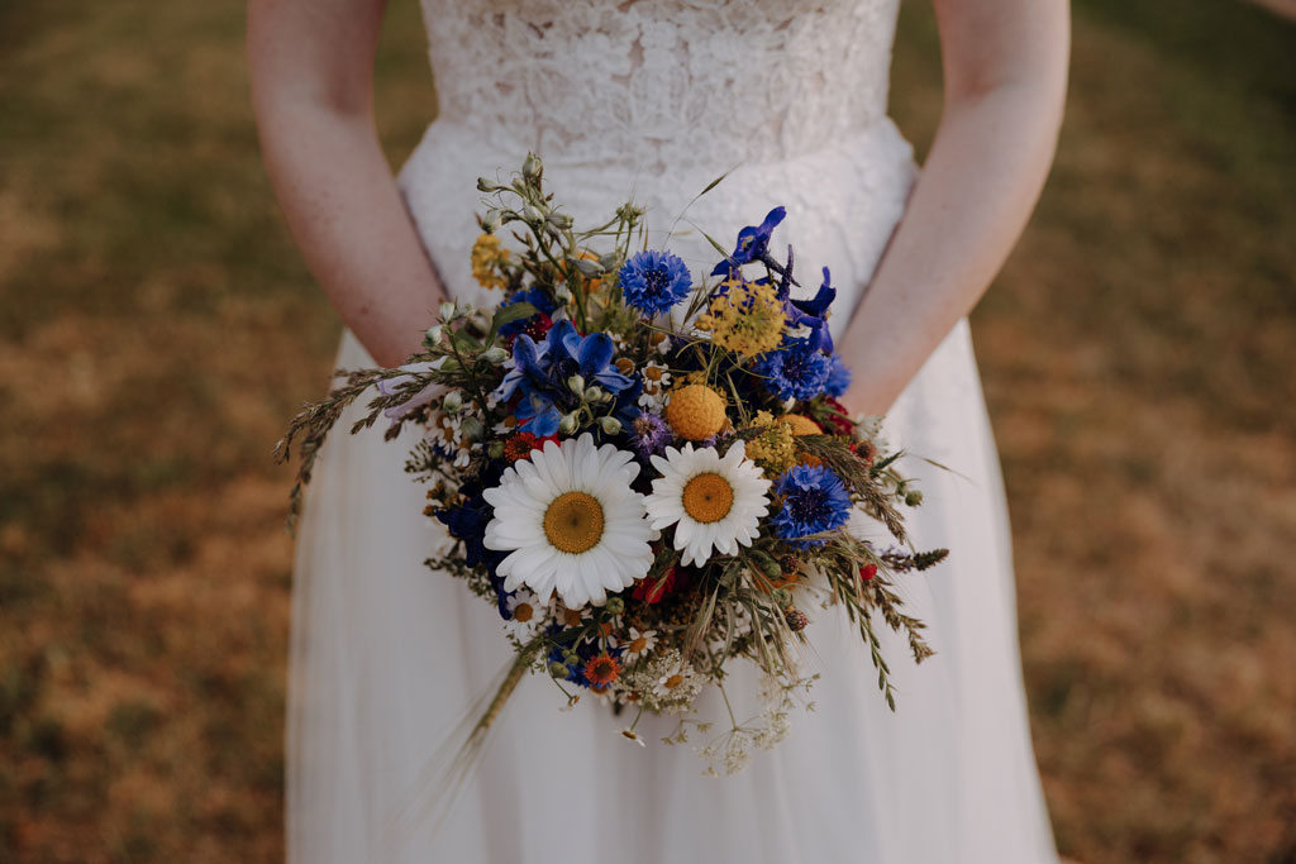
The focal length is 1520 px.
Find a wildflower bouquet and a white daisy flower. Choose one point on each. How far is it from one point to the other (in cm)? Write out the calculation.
Wildflower bouquet: pixel (644, 467), depth: about 84.5 cm
White daisy flower: pixel (571, 523), depth: about 82.5 cm
Offset in the image plane: about 5.0 cm
Depth offset = 84.5 - 82.5 = 2.0 cm
Straight-line distance = sqrt(offset in the image plane^2 + depth offset^2) = sqrt(5.0^2 + 2.0^2) = 5.4 cm
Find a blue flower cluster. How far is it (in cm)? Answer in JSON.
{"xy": [554, 375], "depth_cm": 82.2}
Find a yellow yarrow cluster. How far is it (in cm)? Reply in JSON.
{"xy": [746, 319], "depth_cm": 81.8}
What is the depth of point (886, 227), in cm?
109.7
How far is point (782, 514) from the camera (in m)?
0.822
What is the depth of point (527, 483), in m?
0.818
